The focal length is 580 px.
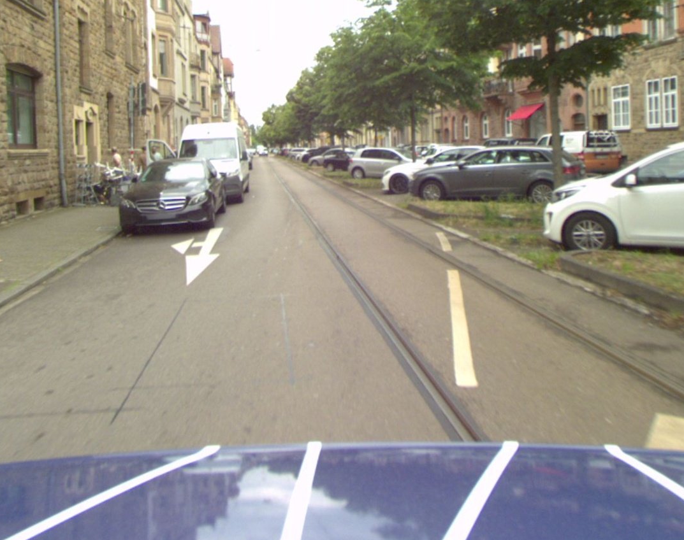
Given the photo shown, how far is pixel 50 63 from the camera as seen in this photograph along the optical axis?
1397 cm

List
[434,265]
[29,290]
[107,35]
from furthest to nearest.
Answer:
1. [107,35]
2. [434,265]
3. [29,290]

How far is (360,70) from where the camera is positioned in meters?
18.9

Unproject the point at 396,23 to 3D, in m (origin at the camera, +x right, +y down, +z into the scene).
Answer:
(1.80, -8.05, 17.96)

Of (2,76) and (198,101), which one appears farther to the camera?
(198,101)

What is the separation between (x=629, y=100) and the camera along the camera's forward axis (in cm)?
2578

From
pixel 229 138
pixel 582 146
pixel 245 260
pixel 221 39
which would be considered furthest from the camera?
pixel 221 39

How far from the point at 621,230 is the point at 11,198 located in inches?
456

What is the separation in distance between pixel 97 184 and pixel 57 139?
338 cm

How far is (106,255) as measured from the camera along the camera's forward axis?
1005 cm

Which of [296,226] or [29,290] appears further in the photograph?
[296,226]

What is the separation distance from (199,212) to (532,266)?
644 cm

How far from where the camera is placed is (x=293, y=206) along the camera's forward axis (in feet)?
54.5

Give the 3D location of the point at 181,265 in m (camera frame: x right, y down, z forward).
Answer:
(-2.45, -0.10, 8.85)

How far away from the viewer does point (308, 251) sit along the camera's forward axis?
9621 millimetres

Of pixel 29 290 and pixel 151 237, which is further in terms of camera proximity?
pixel 151 237

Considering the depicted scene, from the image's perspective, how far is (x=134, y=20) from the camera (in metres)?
23.1

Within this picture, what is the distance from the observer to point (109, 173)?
645 inches

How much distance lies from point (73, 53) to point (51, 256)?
853cm

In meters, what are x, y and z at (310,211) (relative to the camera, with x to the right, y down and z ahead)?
(-0.85, -1.55, 15.11)

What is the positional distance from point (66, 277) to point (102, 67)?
12.6 m

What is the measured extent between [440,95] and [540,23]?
11.5m

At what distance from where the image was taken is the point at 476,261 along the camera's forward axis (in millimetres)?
8360
